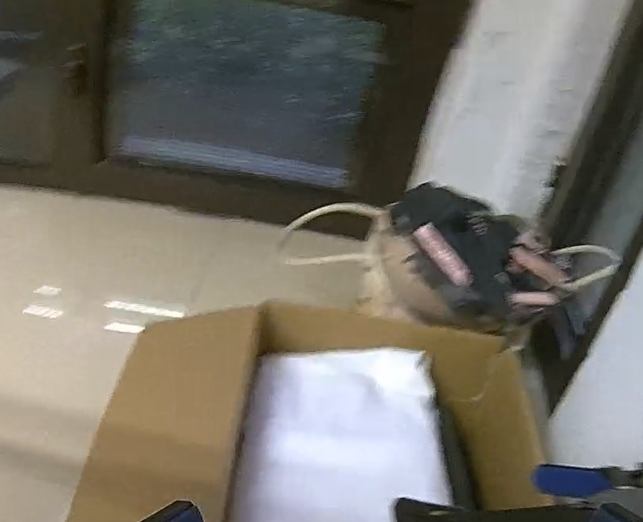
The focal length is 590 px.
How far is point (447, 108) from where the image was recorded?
956 millimetres

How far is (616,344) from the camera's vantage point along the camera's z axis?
523 millimetres

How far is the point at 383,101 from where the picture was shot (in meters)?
1.025

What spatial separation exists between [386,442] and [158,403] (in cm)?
20.3

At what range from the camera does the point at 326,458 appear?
0.485 m

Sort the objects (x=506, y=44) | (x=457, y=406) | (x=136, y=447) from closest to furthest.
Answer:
1. (x=136, y=447)
2. (x=457, y=406)
3. (x=506, y=44)

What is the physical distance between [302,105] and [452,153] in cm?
30.0

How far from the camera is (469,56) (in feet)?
2.917

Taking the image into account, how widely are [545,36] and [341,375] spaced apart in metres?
0.609

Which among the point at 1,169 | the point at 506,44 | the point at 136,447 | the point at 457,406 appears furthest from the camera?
the point at 1,169

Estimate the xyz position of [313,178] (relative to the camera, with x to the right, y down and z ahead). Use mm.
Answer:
(-17, -159, 1147)

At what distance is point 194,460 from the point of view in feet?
1.375

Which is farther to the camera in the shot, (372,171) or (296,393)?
(372,171)

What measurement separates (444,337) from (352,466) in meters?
0.193

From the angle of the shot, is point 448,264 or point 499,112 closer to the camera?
point 448,264

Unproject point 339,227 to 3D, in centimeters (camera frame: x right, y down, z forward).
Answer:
(3.2, -6.4, 113.6)

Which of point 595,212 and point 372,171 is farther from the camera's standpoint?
point 372,171

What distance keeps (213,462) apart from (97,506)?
9.5cm

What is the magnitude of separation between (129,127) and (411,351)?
0.857 metres

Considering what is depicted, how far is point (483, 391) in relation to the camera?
63.2cm

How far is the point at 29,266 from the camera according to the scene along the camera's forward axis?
0.975 meters

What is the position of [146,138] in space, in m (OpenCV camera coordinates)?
(-0.369, -0.263, 1.198)

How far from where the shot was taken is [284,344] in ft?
1.988
